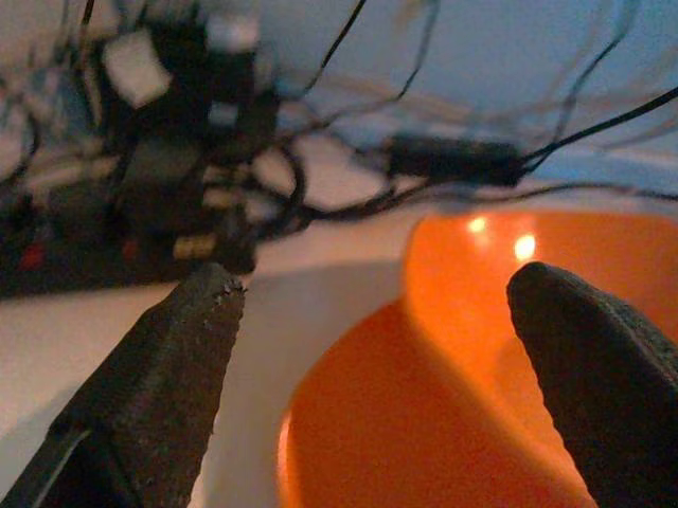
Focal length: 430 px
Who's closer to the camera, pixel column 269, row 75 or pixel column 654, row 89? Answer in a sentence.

Pixel column 654, row 89 is nearer the lens.

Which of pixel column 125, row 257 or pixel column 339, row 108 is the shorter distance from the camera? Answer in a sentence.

The closer one is pixel column 125, row 257.

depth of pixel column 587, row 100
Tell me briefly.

39.5 centimetres or so.

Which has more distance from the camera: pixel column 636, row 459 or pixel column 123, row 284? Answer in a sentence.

The farther one is pixel column 123, row 284.

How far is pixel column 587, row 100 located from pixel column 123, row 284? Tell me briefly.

Around 42.3 centimetres, point to point.

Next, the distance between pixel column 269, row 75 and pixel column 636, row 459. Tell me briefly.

Estimated: 45.6 centimetres.

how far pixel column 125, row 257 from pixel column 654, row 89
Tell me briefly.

Approximately 45.1 centimetres.

